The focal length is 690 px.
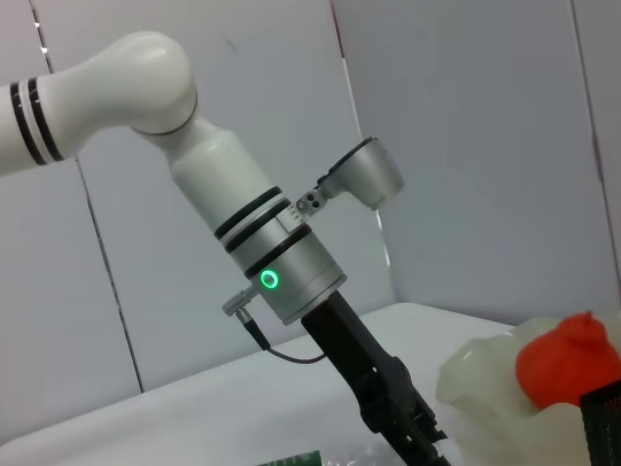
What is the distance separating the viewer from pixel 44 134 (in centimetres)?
47.0

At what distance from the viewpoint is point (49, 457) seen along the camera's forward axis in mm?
773

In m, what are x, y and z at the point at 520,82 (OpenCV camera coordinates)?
(0.227, -0.163, 0.765)

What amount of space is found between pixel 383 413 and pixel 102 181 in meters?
0.553

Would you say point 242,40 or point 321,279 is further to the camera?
point 242,40

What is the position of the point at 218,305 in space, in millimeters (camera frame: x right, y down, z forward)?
(-130, 103, 979)

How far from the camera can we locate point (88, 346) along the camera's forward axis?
902 millimetres

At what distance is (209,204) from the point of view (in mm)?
482

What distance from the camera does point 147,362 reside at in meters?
0.938

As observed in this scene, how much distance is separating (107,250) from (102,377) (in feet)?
0.546

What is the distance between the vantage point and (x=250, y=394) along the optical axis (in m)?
0.826

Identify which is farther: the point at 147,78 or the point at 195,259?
the point at 195,259

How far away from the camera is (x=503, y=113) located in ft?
2.624

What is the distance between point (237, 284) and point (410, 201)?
0.276 metres

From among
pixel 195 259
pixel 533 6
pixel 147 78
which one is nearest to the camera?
pixel 147 78

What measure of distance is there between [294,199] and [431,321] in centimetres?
26.5

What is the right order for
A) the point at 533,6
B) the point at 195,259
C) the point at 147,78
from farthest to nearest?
the point at 195,259 → the point at 533,6 → the point at 147,78

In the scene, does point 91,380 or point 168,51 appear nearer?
point 168,51

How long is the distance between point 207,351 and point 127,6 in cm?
47.4

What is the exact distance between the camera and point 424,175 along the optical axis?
0.959 metres

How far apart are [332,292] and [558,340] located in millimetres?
222

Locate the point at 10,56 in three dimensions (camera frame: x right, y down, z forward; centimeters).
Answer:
(-36.1, -21.2, 84.1)

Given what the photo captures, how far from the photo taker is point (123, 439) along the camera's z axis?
776mm
